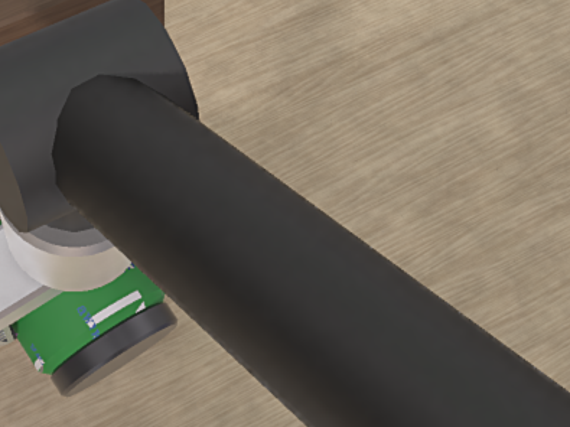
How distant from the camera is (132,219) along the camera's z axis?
299 mm

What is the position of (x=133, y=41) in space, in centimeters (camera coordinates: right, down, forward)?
(-4.5, -5.1, 33.8)

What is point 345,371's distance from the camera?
246 mm

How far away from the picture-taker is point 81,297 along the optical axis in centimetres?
59.2

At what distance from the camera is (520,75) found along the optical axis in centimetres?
188.3

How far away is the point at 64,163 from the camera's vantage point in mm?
322

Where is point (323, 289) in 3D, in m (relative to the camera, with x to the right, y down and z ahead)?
(0.009, 0.017, 0.258)

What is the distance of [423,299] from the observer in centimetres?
25.6

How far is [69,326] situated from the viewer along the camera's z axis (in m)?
0.590

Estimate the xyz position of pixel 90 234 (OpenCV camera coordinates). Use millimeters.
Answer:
(-72, 8, 418)

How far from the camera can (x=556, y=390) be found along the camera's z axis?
23.5 centimetres

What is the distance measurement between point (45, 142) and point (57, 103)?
12 millimetres

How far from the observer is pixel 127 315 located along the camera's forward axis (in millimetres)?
600
